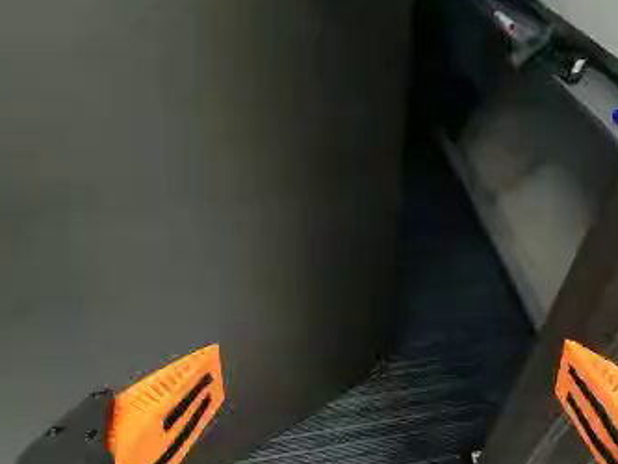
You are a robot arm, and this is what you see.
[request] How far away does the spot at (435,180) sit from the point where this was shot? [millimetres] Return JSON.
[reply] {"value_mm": 1657}
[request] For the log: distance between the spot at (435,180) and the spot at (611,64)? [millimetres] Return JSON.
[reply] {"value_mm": 974}
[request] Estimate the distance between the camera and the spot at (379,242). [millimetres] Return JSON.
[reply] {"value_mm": 796}
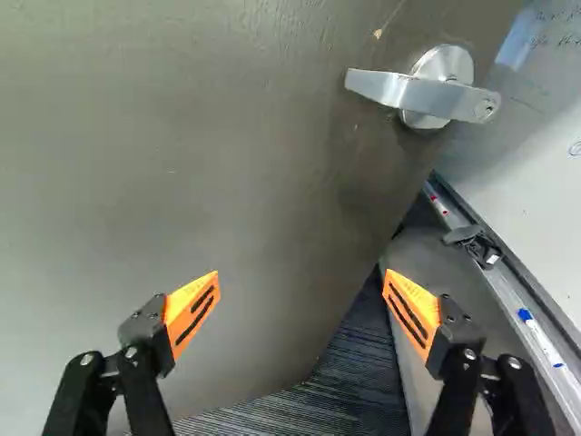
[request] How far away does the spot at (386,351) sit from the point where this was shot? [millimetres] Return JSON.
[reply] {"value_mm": 1044}
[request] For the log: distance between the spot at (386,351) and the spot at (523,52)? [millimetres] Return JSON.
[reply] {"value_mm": 1261}
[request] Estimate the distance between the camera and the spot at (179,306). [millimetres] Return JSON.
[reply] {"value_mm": 130}
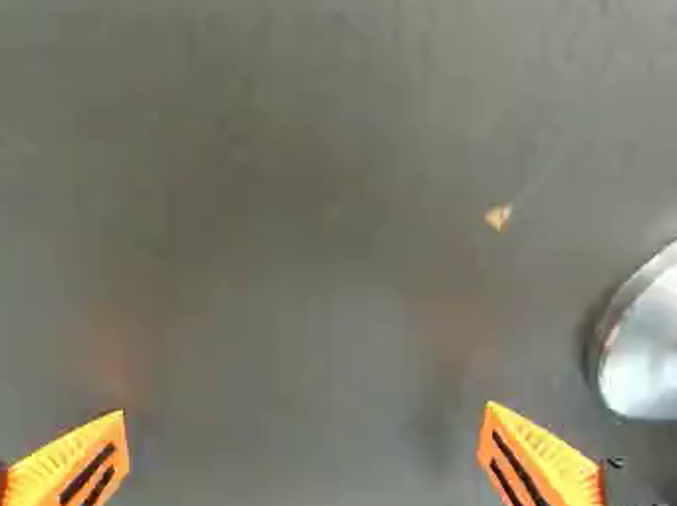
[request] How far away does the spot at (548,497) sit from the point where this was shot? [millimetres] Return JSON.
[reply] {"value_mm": 134}
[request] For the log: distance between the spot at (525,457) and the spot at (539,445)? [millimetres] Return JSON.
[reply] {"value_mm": 6}
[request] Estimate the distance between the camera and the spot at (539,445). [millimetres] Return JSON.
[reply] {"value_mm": 150}
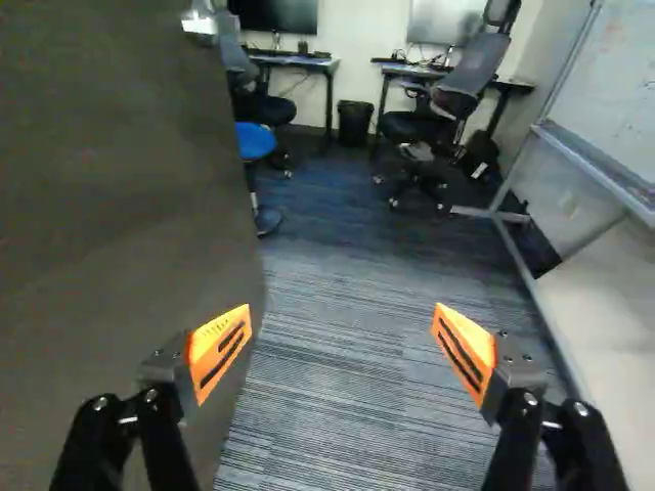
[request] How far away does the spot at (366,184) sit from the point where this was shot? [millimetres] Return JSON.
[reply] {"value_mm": 2108}
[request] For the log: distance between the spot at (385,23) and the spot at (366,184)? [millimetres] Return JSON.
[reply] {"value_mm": 1488}
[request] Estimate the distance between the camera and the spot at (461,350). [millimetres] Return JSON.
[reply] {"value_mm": 143}
